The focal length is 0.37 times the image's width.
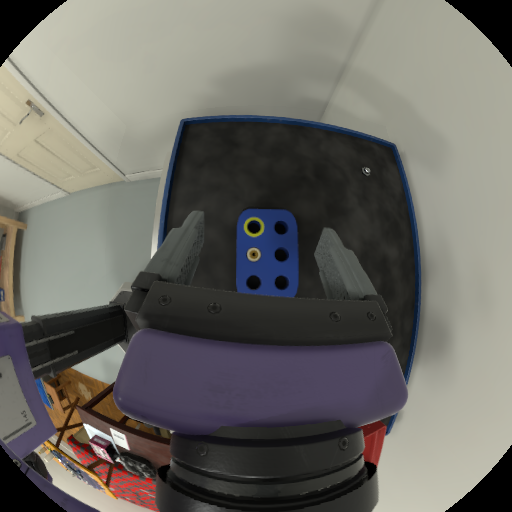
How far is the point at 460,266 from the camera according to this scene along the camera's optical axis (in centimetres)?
18.8

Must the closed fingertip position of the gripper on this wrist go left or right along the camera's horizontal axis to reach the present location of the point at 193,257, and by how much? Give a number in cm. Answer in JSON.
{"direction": "left", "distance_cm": 4.8}

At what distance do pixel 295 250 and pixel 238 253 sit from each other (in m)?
0.070

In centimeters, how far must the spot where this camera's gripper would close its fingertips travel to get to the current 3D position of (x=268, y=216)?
9.1

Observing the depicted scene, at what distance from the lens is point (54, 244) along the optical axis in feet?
3.749

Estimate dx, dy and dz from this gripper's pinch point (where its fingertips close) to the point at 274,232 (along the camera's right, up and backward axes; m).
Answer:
(0.017, 0.011, -0.083)

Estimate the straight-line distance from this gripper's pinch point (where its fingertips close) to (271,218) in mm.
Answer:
90

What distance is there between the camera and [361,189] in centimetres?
28.9

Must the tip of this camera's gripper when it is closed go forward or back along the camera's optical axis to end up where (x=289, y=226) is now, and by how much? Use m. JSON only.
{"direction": "forward", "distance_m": 0.085}

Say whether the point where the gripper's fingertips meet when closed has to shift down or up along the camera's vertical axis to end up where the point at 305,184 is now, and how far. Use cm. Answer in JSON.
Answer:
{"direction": "up", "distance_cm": 9.6}

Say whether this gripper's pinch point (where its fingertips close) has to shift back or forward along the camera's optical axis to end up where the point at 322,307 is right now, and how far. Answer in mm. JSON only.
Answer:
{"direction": "back", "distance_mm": 85}

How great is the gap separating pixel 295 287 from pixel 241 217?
109mm

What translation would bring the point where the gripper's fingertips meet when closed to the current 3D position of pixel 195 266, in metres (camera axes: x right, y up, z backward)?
(-0.047, -0.025, 0.027)

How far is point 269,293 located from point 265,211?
10.2 cm

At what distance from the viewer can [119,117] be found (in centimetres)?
60.1

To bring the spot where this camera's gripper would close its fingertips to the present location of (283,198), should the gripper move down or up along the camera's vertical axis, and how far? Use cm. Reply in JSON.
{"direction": "up", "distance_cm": 6.9}

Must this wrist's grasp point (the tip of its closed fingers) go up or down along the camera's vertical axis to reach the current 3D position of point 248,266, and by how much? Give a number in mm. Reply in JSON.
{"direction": "down", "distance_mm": 30}

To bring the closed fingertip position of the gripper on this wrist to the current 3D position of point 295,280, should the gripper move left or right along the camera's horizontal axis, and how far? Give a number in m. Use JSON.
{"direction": "right", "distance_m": 0.043}

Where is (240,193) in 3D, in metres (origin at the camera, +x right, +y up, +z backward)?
(-0.023, 0.093, -0.276)

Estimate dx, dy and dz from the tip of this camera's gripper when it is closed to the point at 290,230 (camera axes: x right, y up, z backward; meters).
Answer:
(0.038, 0.014, -0.084)
